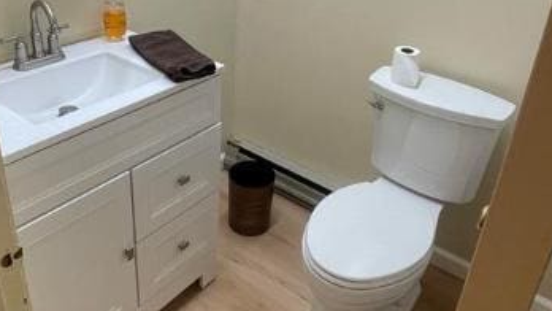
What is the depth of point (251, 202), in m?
2.016
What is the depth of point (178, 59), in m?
1.483
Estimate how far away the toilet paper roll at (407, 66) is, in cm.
162.3
